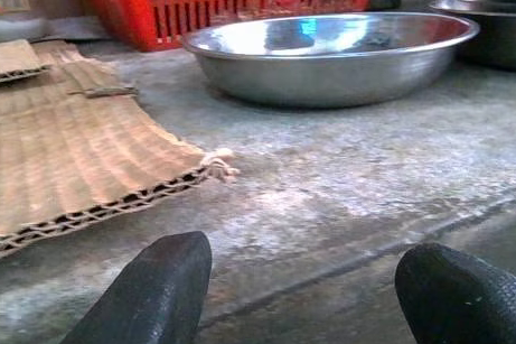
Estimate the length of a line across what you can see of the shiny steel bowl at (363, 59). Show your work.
Physical size ≈ 12.2 cm
Endpoints: (203, 68), (453, 54)
Size in pixels = √((453 - 203)² + (68 - 54)²) = 250 px
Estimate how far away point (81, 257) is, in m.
0.12
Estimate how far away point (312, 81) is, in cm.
20.3
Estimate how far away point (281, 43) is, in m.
0.30
